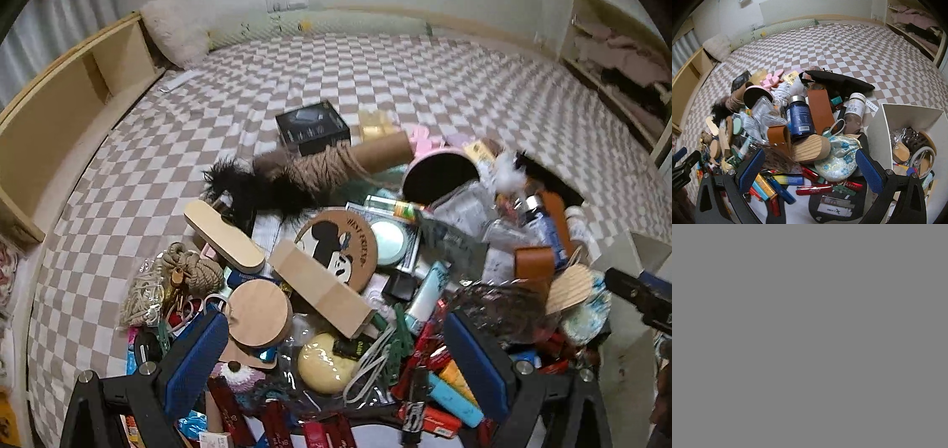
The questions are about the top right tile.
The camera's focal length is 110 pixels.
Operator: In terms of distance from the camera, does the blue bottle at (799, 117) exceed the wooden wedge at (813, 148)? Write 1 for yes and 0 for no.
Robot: 1
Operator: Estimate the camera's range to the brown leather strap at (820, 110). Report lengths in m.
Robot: It's about 0.226 m away.
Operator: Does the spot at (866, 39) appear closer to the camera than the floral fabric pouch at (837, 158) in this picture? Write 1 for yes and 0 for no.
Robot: 0
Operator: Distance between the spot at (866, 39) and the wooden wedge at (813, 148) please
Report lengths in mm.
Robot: Somewhere around 782 mm.
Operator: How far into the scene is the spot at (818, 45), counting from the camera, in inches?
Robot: 19.2 in from the camera.
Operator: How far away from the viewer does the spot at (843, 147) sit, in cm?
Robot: The spot at (843, 147) sits about 18.2 cm away.
